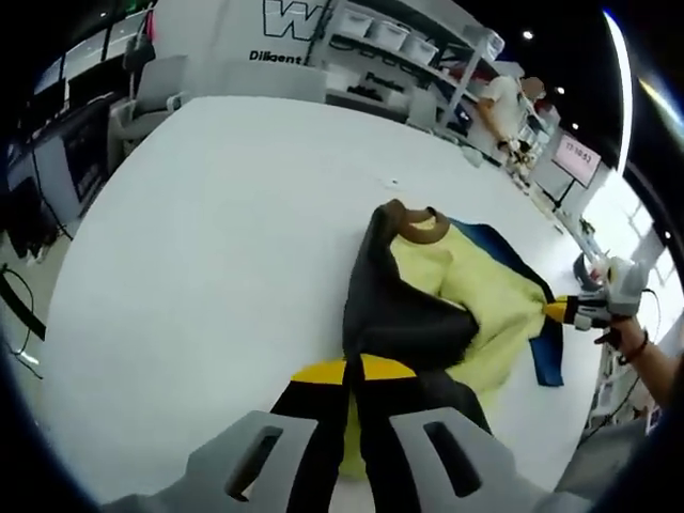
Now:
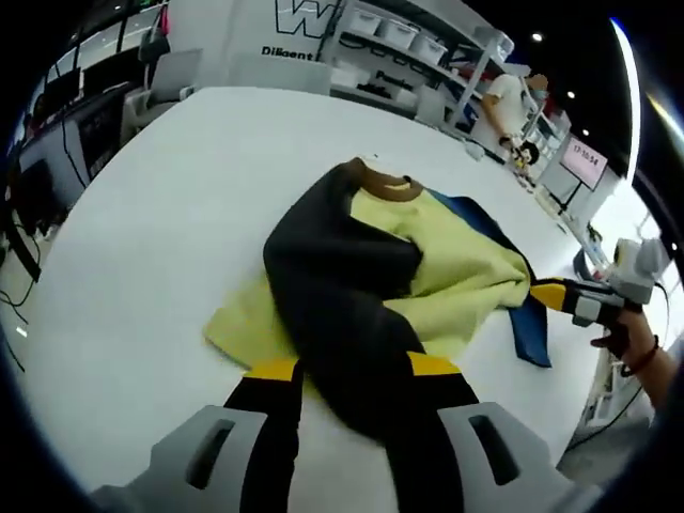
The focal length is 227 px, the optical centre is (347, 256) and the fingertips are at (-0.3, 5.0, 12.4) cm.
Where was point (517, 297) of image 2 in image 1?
[536, 327]
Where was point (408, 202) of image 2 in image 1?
[439, 242]
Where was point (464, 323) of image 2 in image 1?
[500, 372]
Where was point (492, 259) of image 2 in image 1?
[516, 293]
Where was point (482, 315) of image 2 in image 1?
[512, 358]
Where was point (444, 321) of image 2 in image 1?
[487, 374]
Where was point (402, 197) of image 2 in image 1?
[433, 237]
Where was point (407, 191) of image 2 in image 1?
[436, 229]
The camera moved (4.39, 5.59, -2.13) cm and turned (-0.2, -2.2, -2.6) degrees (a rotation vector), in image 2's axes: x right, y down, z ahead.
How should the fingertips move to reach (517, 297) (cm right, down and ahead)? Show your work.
Same point in image 1: (536, 327)
Lens distortion: too large to triangulate
Depth ~ 21.9 cm
Right of the camera ~ 21.0 cm
Down from the camera ~ 5.0 cm
Offset = (right, down, depth) - fingertips = (21.0, 5.0, 21.9) - (-0.3, 5.0, 12.4) = (21.3, 0.0, 9.5) cm
Between the fingers? no
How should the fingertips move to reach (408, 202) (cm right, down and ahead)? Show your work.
Same point in image 1: (439, 242)
Lens distortion: small
Corrected for the turn = (439, 242) rotated by (0.2, 2.2, 2.6) degrees = (450, 245)
Shift in y = 245 - 202 = 43 px
Pixels from centre = 245 - 256 = -11 px
Depth = (focal length * move down - pixels from centre * move ahead) / shift = (227 * 5.59 - (-11) * (-2.13)) / 43 = (1268.93 - 23.43) / 43 = 1245.5 / 43 = 29.0 cm
Right of the camera ~ 8.2 cm
Down from the camera ~ -7.3 cm
Offset = (right, down, depth) - fingertips = (8.2, -7.3, 29.0) - (-0.3, 5.0, 12.4) = (8.5, -12.3, 16.6) cm
Between the fingers? no
